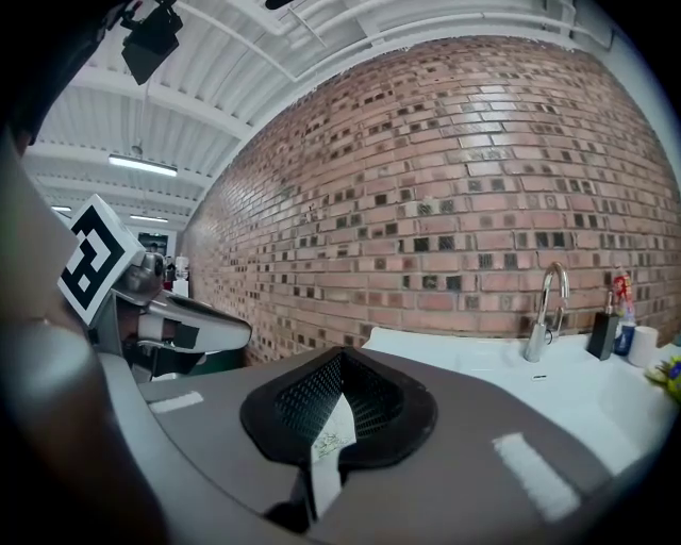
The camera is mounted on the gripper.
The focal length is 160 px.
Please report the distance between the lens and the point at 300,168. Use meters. Approximately 0.819 m
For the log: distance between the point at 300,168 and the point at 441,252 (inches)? Approximately 33.2 in
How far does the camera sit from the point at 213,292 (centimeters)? Approximately 159.2 cm
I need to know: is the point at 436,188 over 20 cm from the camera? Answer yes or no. Yes
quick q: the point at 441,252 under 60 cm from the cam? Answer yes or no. Yes
